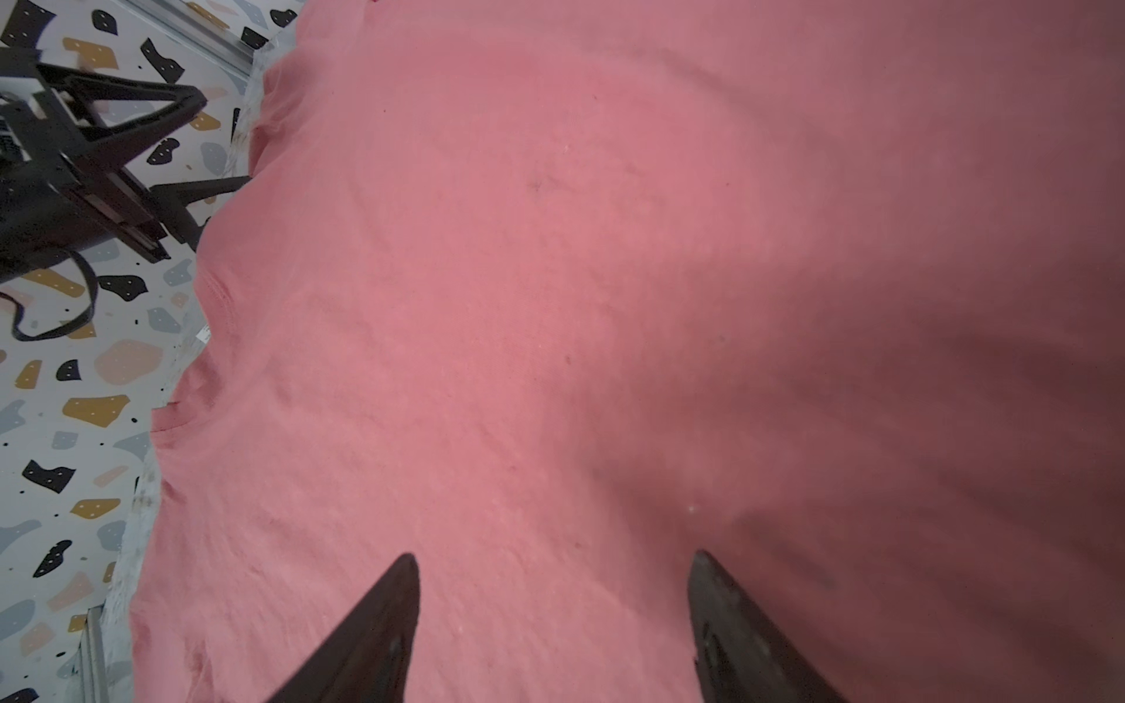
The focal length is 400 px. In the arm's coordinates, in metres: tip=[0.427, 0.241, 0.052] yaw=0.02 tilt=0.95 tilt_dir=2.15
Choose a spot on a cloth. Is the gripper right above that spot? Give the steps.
Cloth: pixel (646, 282)
Where the gripper would land: (611, 553)
Gap right in the image ≈ 0.019 m
Gap up in the image ≈ 0.076 m
Image right, in the arm's axes = (cos(yaw), sin(yaw)) = (cos(0.02), sin(0.02)) = (1.000, 0.020)
Image up, in the arm's axes = (-sin(yaw), cos(yaw)) = (-0.020, 1.000)
Move = gap right * image right + gap up * image up = 0.019 * (1.000, 0.020) + 0.076 * (-0.020, 1.000) = (0.017, 0.076) m
Goal = tip + move = (0.427, 0.241) + (0.017, 0.076) = (0.444, 0.317) m
Distance to move = sqrt(0.017^2 + 0.076^2) = 0.078 m
Lined up (within 0.02 m)? 0.078 >= 0.02, so no
